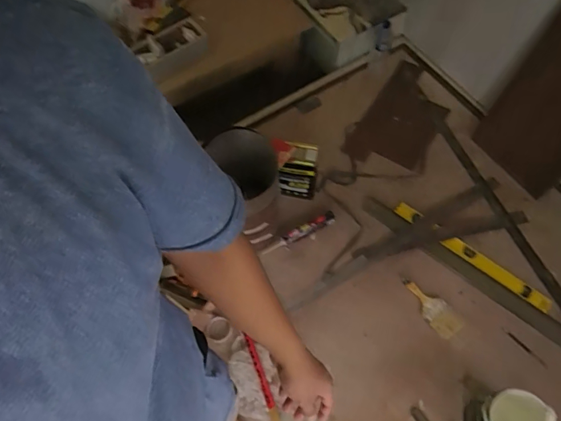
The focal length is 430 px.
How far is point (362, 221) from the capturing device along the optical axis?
162.9 centimetres

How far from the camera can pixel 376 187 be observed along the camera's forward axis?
5.499 ft

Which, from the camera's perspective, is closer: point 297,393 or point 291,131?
point 297,393

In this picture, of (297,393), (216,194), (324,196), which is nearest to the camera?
(216,194)

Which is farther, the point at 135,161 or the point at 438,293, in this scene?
the point at 438,293

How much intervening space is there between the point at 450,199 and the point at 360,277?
0.499 meters

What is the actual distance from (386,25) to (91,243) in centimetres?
179.8

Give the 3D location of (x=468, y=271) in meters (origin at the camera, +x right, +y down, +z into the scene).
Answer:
(0.674, 0.217, 1.528)

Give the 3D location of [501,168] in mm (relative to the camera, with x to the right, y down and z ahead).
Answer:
(873, -166, 1689)

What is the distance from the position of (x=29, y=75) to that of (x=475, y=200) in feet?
5.623

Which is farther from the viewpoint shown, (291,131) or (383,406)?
(291,131)

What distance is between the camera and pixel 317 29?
1.851 m

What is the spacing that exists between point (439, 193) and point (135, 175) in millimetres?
1611

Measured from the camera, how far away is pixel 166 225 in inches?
11.60

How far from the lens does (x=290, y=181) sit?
1568 mm

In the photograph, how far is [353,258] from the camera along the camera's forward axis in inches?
61.62

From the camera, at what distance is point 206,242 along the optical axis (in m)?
0.348

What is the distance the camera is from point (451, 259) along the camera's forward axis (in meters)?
1.547

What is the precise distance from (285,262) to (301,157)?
383mm

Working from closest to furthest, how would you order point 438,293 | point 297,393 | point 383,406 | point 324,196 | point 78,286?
point 78,286
point 297,393
point 383,406
point 438,293
point 324,196

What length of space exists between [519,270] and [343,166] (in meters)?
0.753

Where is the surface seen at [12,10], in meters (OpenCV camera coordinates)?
(-0.120, -0.089, 0.191)

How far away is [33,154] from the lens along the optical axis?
0.637 ft
